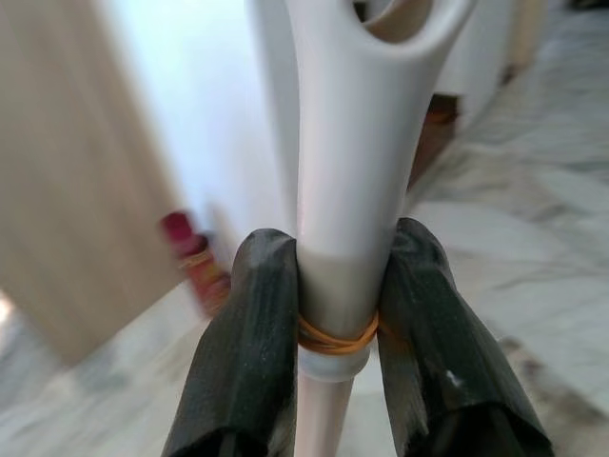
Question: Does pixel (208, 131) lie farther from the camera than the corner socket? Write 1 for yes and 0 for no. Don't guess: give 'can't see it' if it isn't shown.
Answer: can't see it

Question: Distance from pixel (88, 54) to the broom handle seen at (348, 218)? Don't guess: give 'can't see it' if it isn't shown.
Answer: about 94.3 cm

